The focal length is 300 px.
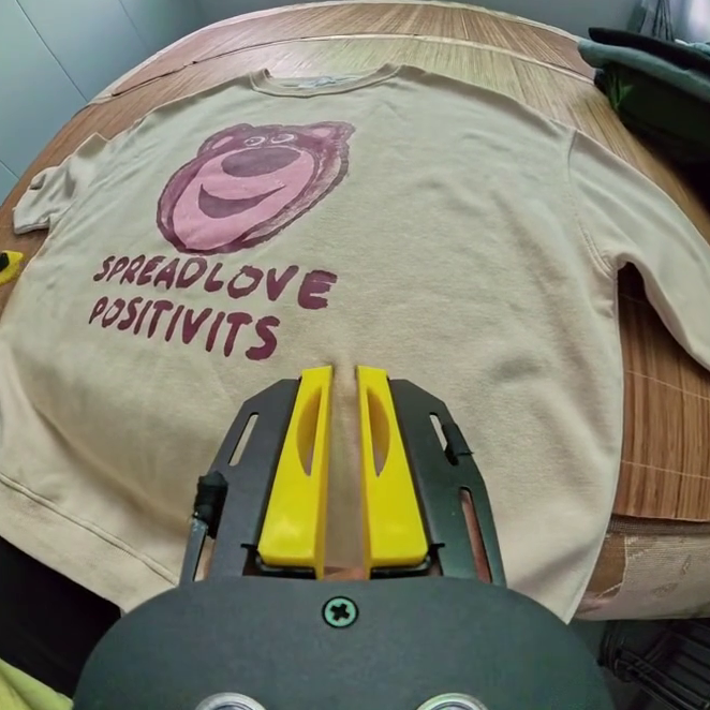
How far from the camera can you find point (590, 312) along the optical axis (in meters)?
0.155

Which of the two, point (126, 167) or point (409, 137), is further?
point (126, 167)

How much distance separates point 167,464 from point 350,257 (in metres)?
0.172

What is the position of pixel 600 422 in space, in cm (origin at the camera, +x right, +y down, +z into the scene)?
(13.6, 3.3, 13.0)

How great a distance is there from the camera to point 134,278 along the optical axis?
201 mm

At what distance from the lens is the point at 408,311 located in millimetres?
170

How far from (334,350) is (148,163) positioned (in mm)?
346

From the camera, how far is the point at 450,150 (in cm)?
22.2

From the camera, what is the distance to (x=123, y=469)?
15.8cm

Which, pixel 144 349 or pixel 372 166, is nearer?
pixel 144 349

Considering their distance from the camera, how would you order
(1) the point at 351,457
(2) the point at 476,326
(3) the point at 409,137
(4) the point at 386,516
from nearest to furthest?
(4) the point at 386,516 < (1) the point at 351,457 < (2) the point at 476,326 < (3) the point at 409,137

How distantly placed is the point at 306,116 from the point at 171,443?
1.078 ft

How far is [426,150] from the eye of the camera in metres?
0.223

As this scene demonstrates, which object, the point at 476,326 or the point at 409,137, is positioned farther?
the point at 409,137

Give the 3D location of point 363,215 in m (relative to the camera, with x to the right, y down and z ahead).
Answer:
(0.006, -0.098, 0.199)

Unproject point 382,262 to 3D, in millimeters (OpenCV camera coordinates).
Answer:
(17, -58, 183)

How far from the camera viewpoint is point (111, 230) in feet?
0.759

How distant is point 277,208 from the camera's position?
0.209m

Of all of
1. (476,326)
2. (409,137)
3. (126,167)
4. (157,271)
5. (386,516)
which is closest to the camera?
(386,516)

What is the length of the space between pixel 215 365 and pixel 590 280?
9.92 inches

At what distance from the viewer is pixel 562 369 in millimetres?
146

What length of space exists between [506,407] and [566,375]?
0.043 m

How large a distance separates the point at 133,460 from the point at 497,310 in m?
0.250
